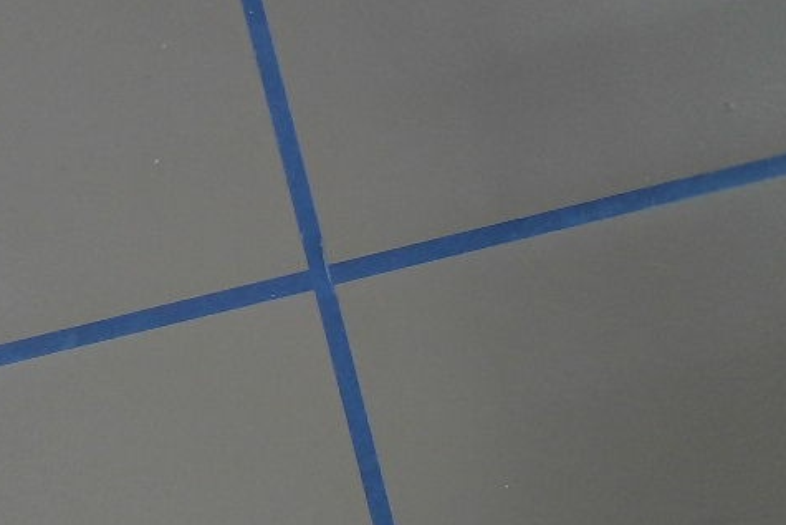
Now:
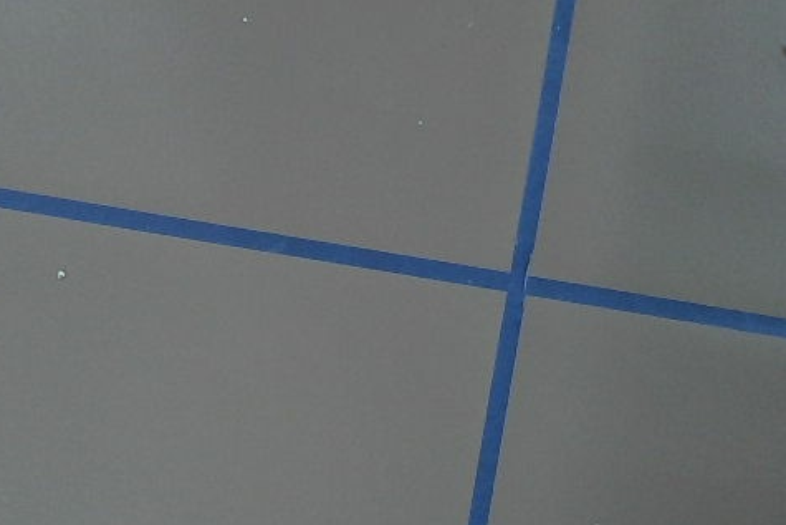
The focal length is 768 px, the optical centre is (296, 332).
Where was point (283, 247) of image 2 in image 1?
[75, 340]
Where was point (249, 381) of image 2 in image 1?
[95, 489]
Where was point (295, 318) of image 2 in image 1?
[115, 406]
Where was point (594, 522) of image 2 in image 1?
[502, 483]
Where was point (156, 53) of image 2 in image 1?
out of view
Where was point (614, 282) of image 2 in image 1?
[416, 234]
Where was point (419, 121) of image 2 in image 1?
[156, 160]
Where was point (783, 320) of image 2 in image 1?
[601, 200]
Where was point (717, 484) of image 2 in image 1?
[609, 392]
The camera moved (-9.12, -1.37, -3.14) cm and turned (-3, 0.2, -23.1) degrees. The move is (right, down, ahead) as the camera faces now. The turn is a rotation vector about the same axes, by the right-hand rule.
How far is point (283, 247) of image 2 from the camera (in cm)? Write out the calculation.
Same point in image 1: (75, 340)
Lens distortion: small
With the camera's turn undone = (75, 340) rotated by (3, -0.2, 23.1) degrees = (94, 212)
Parallax in x = 94 - 283 = -189 px
Pixels from centre = 94 - 296 = -202 px
Depth = (focal length * move right - pixels from centre * move ahead) / parallax = (768 * (-9.12) - (-202) * (-3.14)) / (-189) = (-7004.16 - 634.28) / (-189) = -7638.44 / (-189) = 40.4 cm
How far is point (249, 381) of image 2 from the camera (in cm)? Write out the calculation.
Same point in image 1: (95, 489)
Lens distortion: small
With the camera's turn undone = (95, 489) rotated by (3, -0.2, 23.1) degrees = (56, 358)
Parallax in x = 56 - 249 = -193 px
Pixels from centre = 56 - 296 = -240 px
Depth = (focal length * move right - pixels from centre * move ahead) / parallax = (768 * (-9.12) - (-240) * (-3.14)) / (-193) = (-7004.16 - 753.6) / (-193) = -7757.76 / (-193) = 40.2 cm
